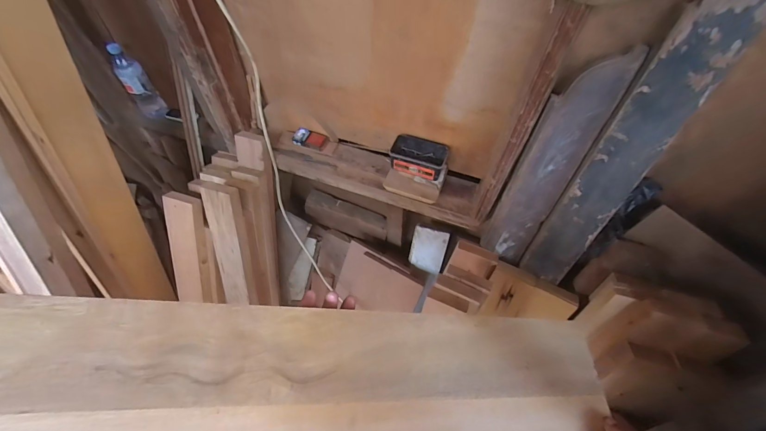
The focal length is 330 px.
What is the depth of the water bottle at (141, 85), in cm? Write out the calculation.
Edge pixels: (108, 42), (161, 118)
Actual span ~ 29.0 cm
Span in the image = sqrt((161 - 108)**2 + (118 - 42)**2) = 93 px
Distance from the camera = focal length * actual span / span in the image = 330 * 29.0 / 93 = 102.9 cm
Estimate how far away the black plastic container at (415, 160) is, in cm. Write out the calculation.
Edge pixels: (391, 147), (446, 165)
Actual span ~ 15.1 cm
Span in the image = sqrt((446 - 391)**2 + (165 - 147)**2) = 58 px
Distance from the camera = focal length * actual span / span in the image = 330 * 15.1 / 58 = 85.9 cm
